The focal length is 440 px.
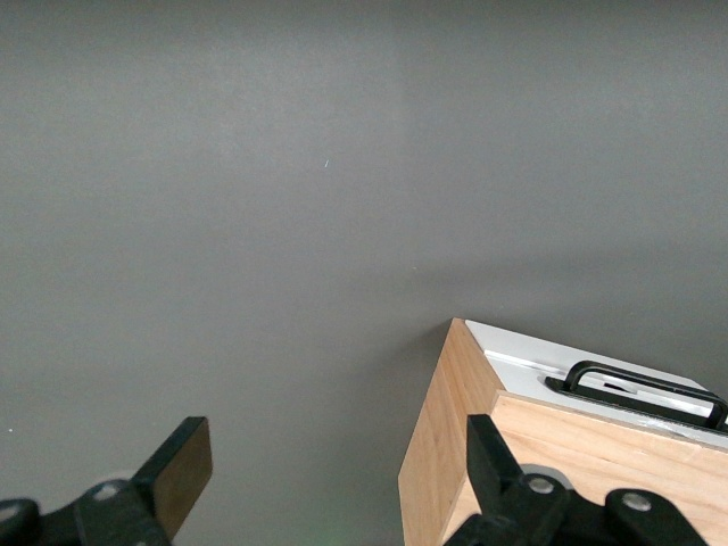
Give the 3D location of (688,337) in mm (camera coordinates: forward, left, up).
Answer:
(585, -430, -80)

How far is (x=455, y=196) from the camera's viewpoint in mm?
545

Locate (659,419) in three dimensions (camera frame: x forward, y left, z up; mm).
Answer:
(424, -283, -137)

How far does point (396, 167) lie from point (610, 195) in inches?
10.53

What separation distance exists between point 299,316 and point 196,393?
18.6 cm

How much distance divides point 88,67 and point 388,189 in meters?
0.379

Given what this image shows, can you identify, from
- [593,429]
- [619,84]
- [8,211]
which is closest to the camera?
[593,429]

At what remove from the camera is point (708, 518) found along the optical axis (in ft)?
1.331

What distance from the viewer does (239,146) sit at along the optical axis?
1.742 ft

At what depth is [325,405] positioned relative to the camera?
613 millimetres

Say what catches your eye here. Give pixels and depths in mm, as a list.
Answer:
- light oak cabinet [456,454]: 432 mm

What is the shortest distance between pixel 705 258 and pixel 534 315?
22.8 cm

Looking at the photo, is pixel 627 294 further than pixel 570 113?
Yes

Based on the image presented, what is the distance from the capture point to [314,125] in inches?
20.67

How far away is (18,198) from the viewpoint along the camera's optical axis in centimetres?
54.5

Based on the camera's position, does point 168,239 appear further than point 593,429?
Yes

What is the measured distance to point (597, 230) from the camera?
552 mm

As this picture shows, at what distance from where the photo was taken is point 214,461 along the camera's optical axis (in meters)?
0.635
